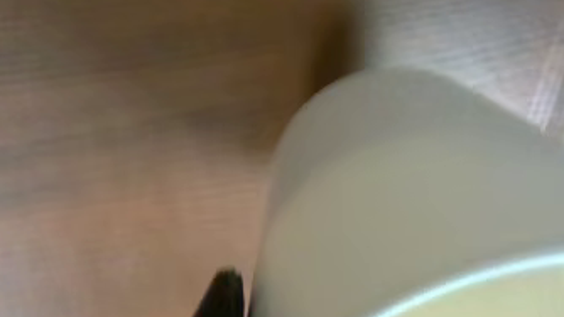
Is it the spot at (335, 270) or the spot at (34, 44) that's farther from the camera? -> the spot at (34, 44)
